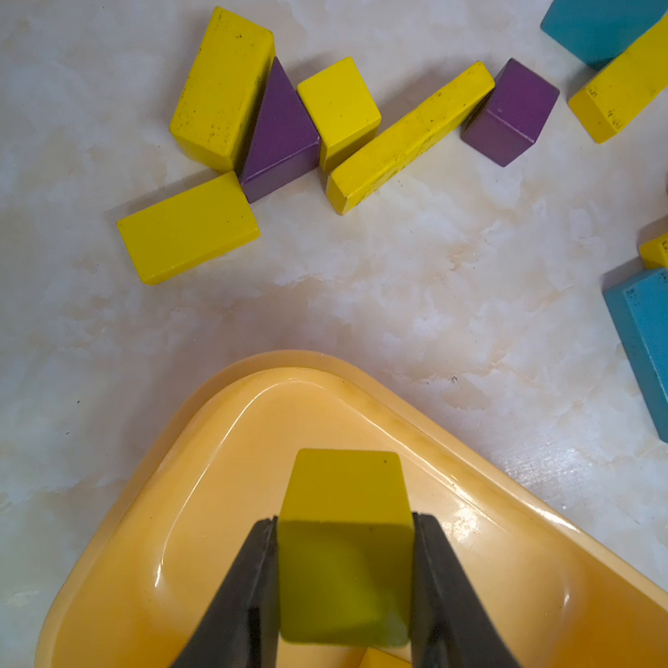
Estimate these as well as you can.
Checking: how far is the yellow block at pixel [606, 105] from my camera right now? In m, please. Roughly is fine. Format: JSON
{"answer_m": 0.20}
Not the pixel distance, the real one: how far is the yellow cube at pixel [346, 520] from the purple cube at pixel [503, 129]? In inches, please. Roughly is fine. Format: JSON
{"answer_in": 7}
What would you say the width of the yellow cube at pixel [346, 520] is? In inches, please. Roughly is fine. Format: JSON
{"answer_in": 1}
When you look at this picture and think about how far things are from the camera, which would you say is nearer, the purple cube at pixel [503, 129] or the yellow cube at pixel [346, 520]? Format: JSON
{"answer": "yellow cube"}
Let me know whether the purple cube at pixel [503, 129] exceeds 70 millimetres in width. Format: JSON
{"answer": false}
